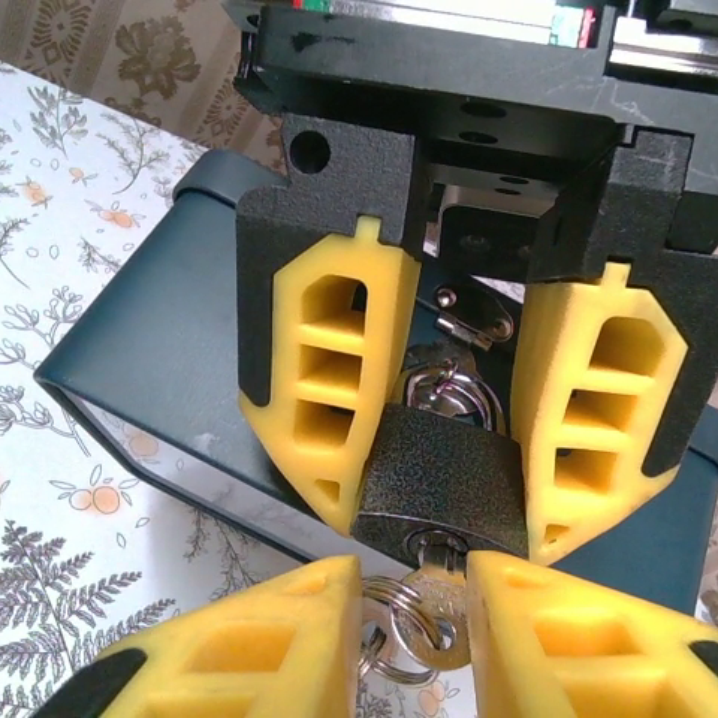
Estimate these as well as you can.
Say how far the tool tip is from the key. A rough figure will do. 1 cm
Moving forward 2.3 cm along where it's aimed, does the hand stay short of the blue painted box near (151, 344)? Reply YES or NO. YES
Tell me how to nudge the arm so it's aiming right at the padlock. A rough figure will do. right by 0 cm; up by 1 cm
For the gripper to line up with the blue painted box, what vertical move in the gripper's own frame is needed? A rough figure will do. up by 2 cm
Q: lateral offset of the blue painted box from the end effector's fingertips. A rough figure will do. left by 6 cm
